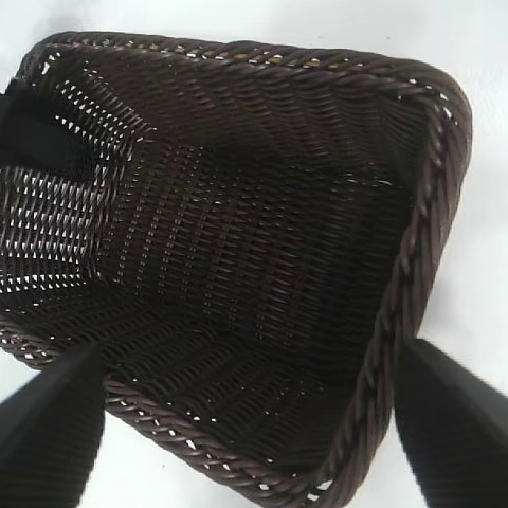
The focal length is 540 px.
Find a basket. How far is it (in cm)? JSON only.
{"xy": [246, 251], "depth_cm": 36.7}
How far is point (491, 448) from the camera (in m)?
0.080
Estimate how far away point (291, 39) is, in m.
0.408
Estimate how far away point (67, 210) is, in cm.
40.4
